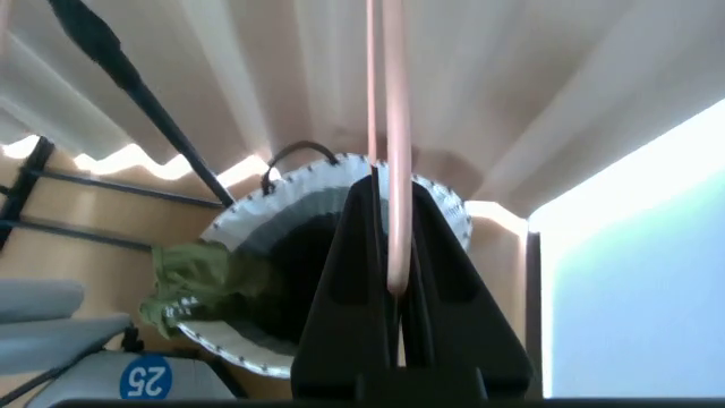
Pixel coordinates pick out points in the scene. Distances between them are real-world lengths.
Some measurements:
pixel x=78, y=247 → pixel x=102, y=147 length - 300 mm
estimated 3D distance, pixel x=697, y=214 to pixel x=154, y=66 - 995 mm
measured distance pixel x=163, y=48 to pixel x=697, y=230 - 969 mm
